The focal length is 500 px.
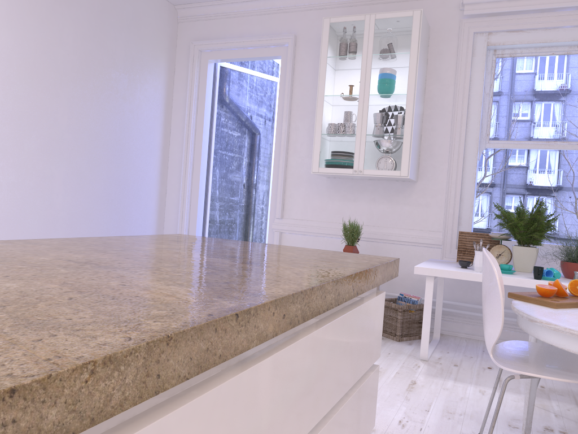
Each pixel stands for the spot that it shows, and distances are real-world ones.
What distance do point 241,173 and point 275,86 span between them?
1135 mm

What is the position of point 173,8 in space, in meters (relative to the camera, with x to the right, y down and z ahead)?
(-1.20, -2.15, 5.17)

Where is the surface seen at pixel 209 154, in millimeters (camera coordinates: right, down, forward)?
(-848, -667, 5349)

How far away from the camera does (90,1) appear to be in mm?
4178

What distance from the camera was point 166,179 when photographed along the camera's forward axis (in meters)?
5.29

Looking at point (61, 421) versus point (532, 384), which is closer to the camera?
point (61, 421)

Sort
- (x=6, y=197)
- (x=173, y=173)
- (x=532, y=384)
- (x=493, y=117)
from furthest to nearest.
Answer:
(x=173, y=173) → (x=493, y=117) → (x=6, y=197) → (x=532, y=384)

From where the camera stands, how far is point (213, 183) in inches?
213

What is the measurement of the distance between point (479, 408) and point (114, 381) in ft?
8.52

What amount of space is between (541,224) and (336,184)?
177 cm

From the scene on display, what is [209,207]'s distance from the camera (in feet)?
17.7

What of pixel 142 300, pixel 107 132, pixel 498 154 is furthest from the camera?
pixel 498 154

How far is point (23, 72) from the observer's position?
367 centimetres

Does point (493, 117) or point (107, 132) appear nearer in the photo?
point (493, 117)

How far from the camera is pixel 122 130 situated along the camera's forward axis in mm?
4642

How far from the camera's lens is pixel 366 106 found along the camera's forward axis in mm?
4036

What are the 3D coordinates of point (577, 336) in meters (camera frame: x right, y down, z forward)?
(0.90, 0.37, 1.56)

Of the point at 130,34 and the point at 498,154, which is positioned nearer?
the point at 130,34

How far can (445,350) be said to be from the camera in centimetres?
359

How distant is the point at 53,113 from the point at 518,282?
11.7 ft

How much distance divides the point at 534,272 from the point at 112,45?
12.6 feet

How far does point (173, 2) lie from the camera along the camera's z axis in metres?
5.12

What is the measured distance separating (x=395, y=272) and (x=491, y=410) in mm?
1742
